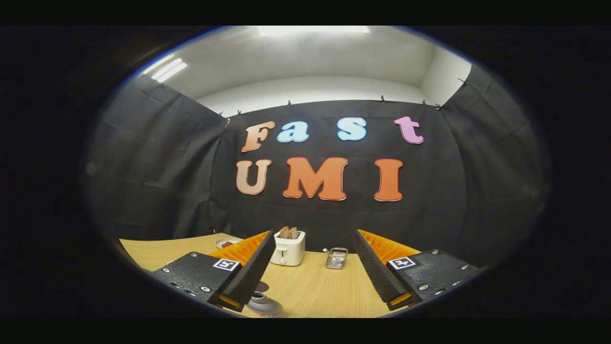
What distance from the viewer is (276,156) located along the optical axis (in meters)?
0.993

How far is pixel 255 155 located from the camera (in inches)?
41.04

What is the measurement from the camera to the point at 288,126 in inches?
39.93

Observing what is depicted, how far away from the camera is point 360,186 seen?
82.8 cm

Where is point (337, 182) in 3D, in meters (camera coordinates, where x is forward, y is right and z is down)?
(0.862, 0.151, 0.025)

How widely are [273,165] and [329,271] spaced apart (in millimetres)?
771

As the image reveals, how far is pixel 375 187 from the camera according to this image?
806 mm

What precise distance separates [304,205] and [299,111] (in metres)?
0.736

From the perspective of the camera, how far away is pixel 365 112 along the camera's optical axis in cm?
90.1

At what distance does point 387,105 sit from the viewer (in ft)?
2.864

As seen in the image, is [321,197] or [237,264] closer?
[237,264]

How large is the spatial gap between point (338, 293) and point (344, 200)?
22.15 inches

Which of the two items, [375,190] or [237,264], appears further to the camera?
[375,190]

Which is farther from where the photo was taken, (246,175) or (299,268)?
(246,175)

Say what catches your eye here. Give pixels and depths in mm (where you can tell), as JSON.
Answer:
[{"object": "toaster", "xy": [287, 248], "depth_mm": 547}, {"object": "bottle", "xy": [263, 305]}, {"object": "small glass", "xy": [336, 258]}, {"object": "plate", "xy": [228, 242]}]

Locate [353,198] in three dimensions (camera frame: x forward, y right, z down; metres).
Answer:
(0.826, 0.234, 0.126)

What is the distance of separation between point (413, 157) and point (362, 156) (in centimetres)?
32.4

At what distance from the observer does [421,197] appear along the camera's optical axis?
0.727m
